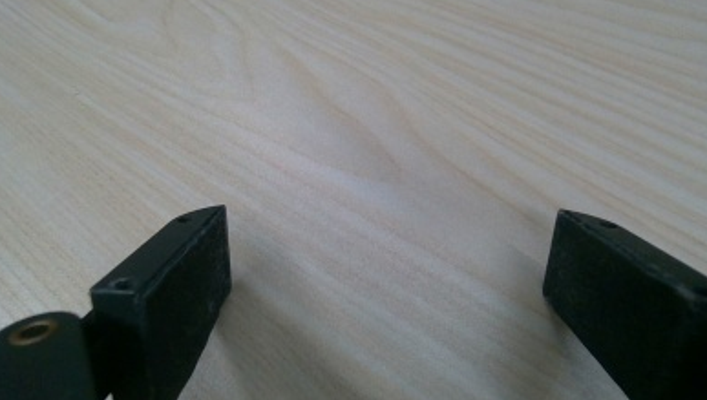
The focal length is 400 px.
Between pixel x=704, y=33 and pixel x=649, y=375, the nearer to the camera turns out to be pixel x=649, y=375.
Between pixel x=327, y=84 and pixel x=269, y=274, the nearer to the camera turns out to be pixel x=269, y=274.
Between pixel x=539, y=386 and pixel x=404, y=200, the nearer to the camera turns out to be pixel x=539, y=386.
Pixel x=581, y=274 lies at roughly 8cm from the camera.
